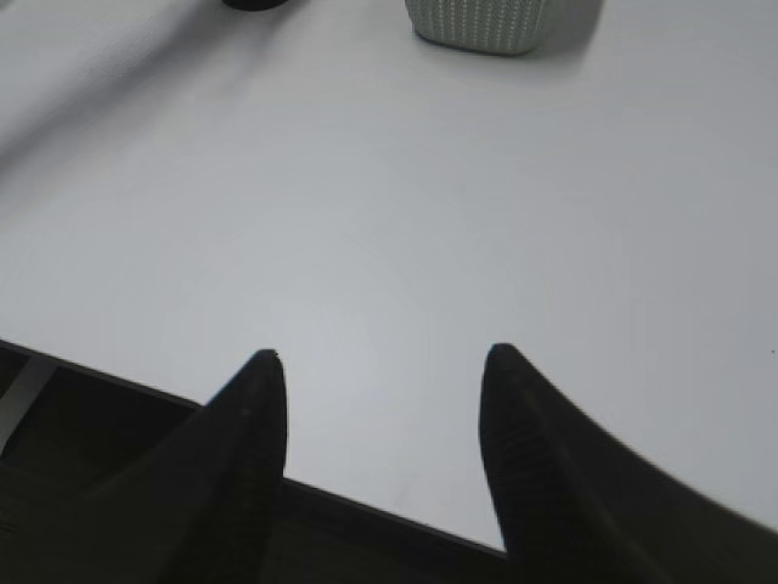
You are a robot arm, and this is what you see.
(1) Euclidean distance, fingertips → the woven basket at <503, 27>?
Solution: I estimate 17.5 inches.
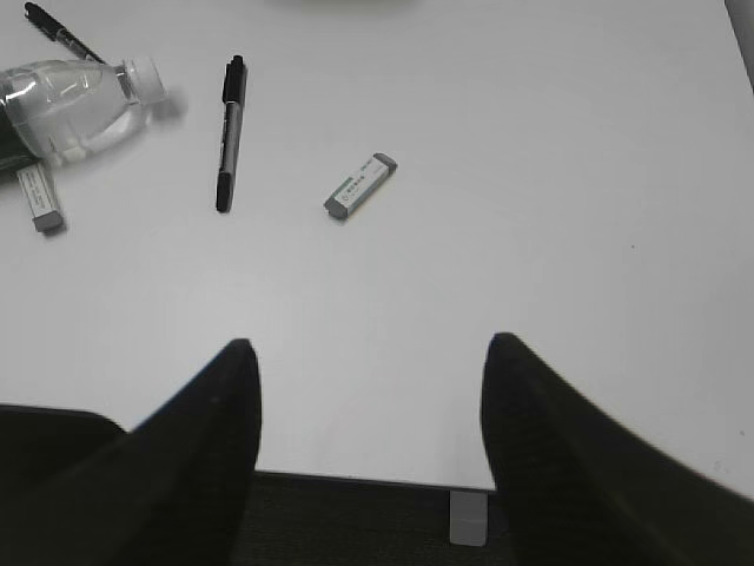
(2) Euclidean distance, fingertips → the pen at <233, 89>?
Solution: I estimate 14.2 inches.
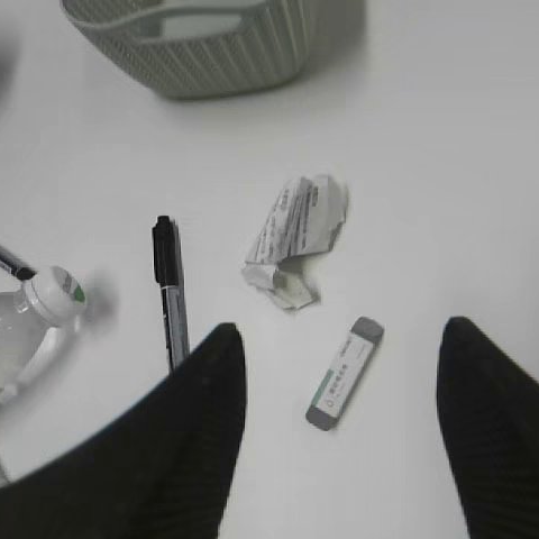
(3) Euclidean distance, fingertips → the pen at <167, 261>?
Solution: I estimate 9.5 inches.
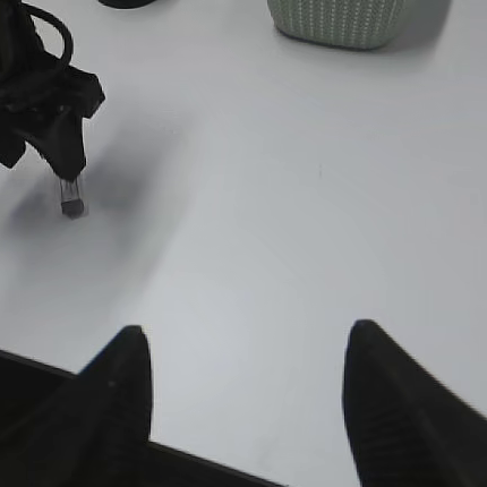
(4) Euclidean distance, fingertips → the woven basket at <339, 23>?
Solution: I estimate 17.6 inches.
